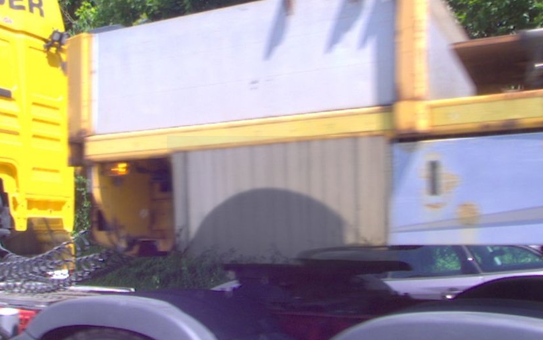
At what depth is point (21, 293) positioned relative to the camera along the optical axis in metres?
4.33

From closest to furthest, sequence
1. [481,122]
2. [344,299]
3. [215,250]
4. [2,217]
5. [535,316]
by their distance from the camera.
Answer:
[481,122] → [215,250] → [344,299] → [535,316] → [2,217]

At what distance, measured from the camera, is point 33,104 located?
5.44 meters

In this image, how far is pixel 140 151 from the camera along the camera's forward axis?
7.83 ft

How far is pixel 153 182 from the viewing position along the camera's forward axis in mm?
2801

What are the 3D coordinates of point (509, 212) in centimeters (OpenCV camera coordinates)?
(74, 13, 211)

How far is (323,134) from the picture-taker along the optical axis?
2058mm

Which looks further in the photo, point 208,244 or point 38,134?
point 38,134

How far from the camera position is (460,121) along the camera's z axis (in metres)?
1.91

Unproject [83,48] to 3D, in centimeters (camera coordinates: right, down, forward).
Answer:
(-77, -48, 262)

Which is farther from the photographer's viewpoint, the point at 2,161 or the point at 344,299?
the point at 2,161

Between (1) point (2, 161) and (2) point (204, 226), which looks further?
(1) point (2, 161)

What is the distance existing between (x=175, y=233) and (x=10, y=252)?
10.9 feet

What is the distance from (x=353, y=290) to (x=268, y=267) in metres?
1.24

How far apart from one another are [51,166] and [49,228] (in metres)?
0.59

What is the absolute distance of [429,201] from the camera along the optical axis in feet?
7.10

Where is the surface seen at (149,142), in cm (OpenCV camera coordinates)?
(-44, -9, 230)

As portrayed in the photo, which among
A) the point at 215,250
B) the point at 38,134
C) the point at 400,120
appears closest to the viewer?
the point at 400,120

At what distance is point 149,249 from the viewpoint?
2.94 metres

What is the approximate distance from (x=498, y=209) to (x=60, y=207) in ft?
14.6

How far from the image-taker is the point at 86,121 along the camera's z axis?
259 cm

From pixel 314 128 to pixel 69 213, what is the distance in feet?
13.8

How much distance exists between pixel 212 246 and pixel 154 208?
1.03 feet
